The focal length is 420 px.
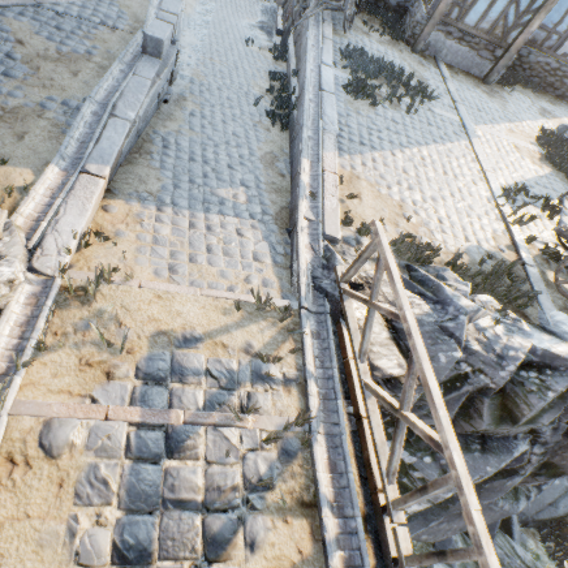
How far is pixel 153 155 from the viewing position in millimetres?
6993

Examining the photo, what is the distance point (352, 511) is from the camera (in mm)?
4303

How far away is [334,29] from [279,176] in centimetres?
719

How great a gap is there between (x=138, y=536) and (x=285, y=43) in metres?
16.9

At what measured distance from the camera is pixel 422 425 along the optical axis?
4.08 metres

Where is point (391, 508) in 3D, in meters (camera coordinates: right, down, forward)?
(0.97, 2.08, 4.26)

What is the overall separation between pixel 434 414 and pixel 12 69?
25.4 ft

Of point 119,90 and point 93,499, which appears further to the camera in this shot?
point 119,90

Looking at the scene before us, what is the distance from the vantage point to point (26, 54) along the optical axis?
650 cm

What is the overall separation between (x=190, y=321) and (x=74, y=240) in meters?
1.71

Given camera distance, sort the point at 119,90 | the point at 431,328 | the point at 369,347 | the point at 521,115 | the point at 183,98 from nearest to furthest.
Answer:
the point at 369,347 < the point at 431,328 < the point at 119,90 < the point at 183,98 < the point at 521,115

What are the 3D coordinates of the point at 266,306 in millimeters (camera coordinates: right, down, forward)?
(-246, 263, 5279)

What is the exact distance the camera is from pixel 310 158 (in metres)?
7.77

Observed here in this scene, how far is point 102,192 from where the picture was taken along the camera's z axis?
5462 mm

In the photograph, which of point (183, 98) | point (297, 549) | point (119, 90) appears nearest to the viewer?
point (297, 549)

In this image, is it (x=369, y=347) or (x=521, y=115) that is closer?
(x=369, y=347)

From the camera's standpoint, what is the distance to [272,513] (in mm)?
4058

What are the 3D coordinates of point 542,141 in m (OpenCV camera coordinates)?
(7.10, -4.03, 12.13)

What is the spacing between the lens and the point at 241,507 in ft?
13.0

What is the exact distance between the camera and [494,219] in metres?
8.92

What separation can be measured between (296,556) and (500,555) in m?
11.2

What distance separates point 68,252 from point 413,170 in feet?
23.2

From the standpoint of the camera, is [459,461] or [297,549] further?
[297,549]
